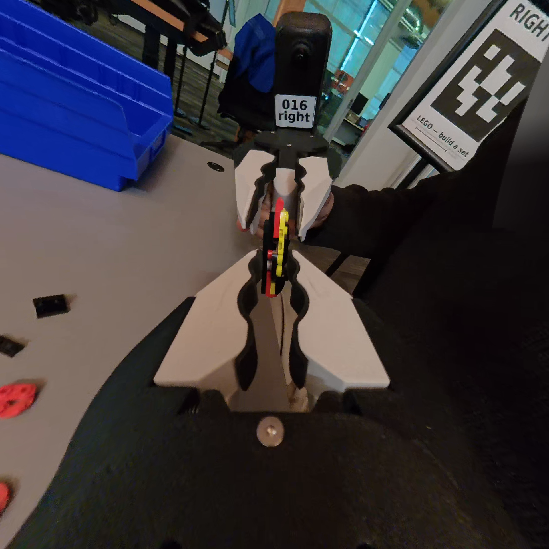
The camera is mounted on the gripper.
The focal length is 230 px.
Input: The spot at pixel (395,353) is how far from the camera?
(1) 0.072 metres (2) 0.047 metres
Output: (1)
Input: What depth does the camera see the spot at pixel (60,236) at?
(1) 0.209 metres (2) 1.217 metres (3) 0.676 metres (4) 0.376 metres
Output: (1)
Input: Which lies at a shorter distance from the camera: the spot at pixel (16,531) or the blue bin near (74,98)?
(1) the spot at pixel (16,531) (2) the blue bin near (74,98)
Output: (1)
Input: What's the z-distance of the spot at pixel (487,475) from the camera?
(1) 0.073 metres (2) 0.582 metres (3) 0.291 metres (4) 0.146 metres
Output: (4)
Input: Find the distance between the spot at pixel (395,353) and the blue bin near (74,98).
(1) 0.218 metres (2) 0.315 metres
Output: (2)
